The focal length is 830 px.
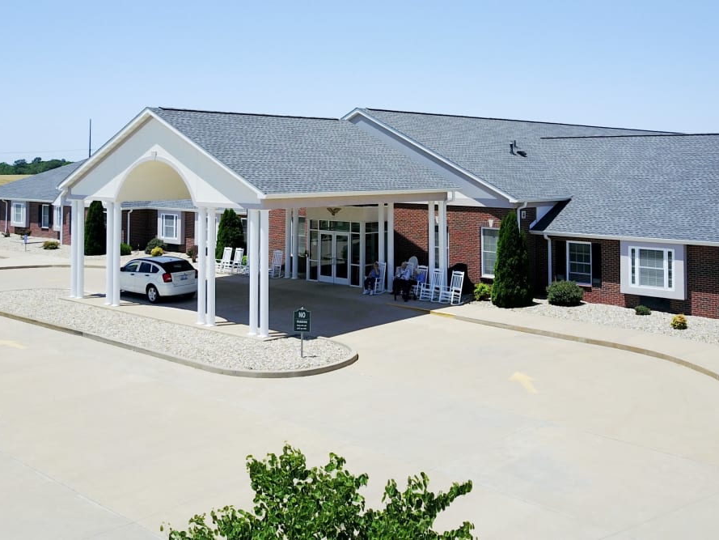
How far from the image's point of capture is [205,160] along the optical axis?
72.8 ft

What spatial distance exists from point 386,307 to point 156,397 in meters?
11.5

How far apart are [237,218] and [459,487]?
3153 centimetres

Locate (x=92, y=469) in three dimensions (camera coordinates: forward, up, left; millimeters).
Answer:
(12099, -2902, 3893)

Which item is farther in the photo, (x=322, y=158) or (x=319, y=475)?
(x=322, y=158)

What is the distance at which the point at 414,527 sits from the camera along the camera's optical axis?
19.7 feet

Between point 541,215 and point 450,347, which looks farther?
point 541,215

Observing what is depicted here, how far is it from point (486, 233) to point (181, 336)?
440 inches

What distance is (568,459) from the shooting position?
12.5m

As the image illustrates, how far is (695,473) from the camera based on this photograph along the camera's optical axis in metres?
11.9

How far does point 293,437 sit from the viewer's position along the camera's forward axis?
44.1 feet

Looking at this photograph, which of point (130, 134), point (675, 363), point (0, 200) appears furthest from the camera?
point (0, 200)

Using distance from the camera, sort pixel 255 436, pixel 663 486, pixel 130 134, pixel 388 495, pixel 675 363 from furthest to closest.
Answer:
1. pixel 130 134
2. pixel 675 363
3. pixel 255 436
4. pixel 663 486
5. pixel 388 495

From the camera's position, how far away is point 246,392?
53.9ft

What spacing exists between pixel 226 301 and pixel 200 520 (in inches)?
844

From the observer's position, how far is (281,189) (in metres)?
21.2

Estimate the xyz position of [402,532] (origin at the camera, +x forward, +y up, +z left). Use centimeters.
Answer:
(583, -184, -30)

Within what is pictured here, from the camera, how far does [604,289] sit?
2557 centimetres

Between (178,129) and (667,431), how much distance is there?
582 inches

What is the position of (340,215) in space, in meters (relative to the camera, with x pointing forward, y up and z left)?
(30.28, 1.98, 0.71)

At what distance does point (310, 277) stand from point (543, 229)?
9.56 metres

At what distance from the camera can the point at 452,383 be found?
55.9ft

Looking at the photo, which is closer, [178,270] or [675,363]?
[675,363]
